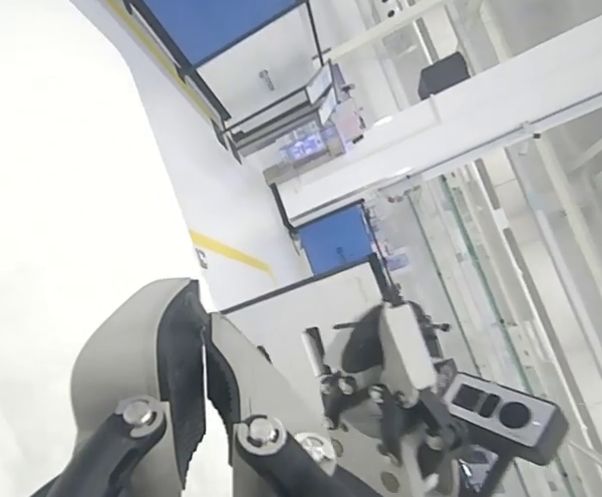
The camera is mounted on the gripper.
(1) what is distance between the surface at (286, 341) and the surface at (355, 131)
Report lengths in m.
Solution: The distance is about 3.43 m.
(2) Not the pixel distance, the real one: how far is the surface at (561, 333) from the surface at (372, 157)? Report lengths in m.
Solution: approx 2.63 m
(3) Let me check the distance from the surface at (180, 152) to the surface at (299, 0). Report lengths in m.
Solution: About 1.25 m.
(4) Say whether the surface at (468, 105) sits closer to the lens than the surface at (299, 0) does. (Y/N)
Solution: N
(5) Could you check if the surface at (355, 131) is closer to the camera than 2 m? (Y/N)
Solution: N
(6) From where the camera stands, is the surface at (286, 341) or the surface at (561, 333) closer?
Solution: The surface at (286, 341) is closer to the camera.
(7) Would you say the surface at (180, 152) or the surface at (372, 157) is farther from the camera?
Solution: The surface at (372, 157) is the more distant one.
